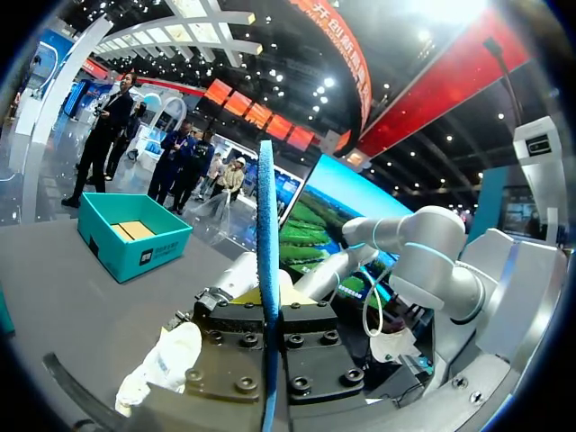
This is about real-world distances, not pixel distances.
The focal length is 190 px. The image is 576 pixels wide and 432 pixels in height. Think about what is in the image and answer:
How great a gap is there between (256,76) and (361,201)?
17.161 feet

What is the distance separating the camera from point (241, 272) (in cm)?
49.4

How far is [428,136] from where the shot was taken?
11.125ft

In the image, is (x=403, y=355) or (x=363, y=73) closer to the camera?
(x=403, y=355)

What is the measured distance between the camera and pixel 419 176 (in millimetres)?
5007

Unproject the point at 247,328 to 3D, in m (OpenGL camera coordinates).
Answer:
(-0.015, -0.050, -0.073)

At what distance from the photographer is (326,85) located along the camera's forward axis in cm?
389.5

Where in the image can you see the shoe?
[162, 365]

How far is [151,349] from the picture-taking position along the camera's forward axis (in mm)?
264

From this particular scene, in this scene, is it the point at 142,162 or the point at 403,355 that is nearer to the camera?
the point at 403,355

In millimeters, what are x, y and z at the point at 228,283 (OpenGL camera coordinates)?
(-136, -172, -451)

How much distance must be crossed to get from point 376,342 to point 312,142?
5.712 m

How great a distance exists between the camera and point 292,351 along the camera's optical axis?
2.47 inches

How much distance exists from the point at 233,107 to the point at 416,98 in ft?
17.523

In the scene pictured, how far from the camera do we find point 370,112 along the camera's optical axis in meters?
4.143

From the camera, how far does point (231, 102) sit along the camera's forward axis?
5.445 m

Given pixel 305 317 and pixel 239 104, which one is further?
pixel 239 104

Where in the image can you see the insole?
(266, 269)

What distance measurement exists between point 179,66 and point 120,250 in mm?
7720
